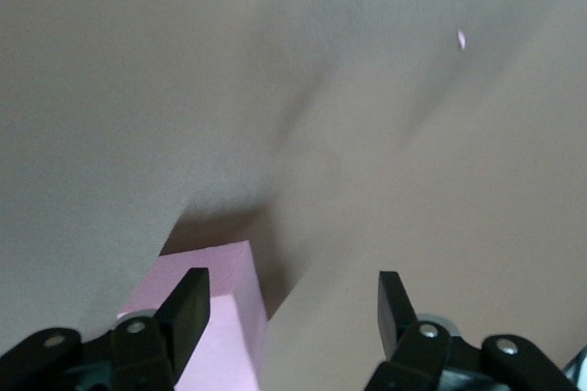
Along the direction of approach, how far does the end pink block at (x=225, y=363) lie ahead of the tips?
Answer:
Around 1.6 in.
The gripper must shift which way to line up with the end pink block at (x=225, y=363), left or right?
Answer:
Left.
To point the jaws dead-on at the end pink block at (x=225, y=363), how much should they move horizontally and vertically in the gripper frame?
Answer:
1.5 in left, 2.2 in down.
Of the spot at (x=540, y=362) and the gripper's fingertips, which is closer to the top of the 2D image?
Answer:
The gripper's fingertips.
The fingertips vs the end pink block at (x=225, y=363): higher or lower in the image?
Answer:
Higher.
